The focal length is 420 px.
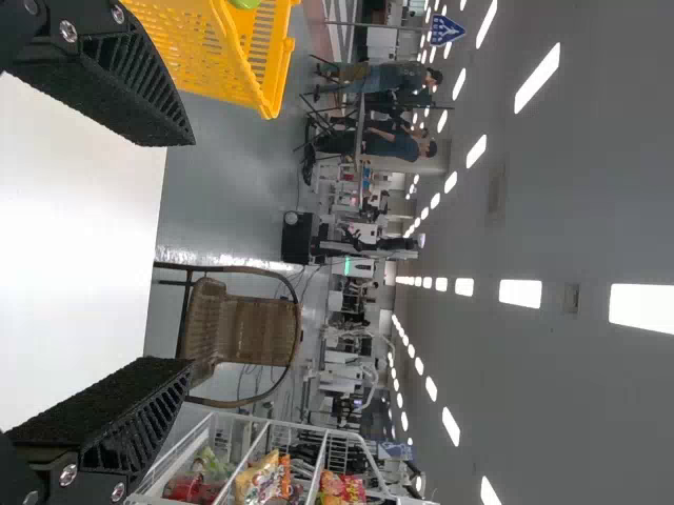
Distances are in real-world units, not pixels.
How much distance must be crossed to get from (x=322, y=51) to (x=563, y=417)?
5.421 m

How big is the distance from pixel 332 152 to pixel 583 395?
14.265 feet

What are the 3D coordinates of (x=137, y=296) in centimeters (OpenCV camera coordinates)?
(-32.2, 7.3, 65.2)

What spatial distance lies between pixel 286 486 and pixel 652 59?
3358mm

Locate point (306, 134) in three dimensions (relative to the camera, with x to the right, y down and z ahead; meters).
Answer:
(-0.449, -1.512, 5.393)

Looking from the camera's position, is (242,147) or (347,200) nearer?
(242,147)

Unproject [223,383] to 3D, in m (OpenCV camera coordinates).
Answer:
(-0.941, 1.069, 3.306)

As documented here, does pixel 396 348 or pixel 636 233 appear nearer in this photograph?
pixel 636 233

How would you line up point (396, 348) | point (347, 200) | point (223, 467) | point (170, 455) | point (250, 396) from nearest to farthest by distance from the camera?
point (170, 455) → point (223, 467) → point (250, 396) → point (347, 200) → point (396, 348)

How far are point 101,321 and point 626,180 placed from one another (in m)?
3.312

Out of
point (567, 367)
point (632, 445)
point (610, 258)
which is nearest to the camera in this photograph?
point (632, 445)

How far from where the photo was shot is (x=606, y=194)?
3.095m

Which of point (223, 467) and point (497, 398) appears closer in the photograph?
point (223, 467)

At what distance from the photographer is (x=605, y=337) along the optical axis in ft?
9.611

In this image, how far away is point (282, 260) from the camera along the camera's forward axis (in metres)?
4.685

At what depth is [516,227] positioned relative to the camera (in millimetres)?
4783

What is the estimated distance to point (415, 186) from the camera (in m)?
8.795

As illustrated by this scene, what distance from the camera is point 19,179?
0.422m

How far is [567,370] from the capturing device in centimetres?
338.7

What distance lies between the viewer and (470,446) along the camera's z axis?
5.597 metres

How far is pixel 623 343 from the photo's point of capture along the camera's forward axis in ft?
8.910

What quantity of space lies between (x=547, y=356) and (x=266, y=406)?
2.881m

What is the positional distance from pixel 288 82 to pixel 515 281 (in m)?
3.268
